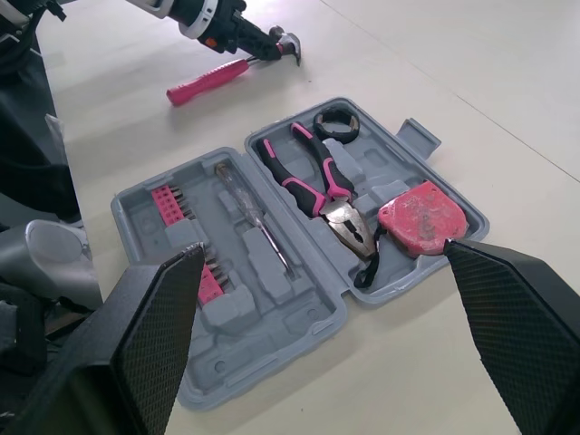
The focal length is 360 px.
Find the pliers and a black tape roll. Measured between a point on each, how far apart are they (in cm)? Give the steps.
Pliers: pixel (343, 217), depth: about 28.4 cm
Black tape roll: pixel (337, 113), depth: about 36.3 cm
Offset in the image plane: about 10.6 cm
Depth offset = 36.3 - 28.4 = 7.9 cm
Distance = sqrt(offset in the image plane^2 + depth offset^2) = sqrt(10.6^2 + 7.9^2) = 13.2 cm
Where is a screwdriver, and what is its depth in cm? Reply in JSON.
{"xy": [246, 203], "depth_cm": 30.2}
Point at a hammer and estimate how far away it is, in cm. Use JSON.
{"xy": [179, 94], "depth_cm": 40.4}
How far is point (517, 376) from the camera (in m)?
0.072
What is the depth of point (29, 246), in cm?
37.9
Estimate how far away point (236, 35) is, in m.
0.402
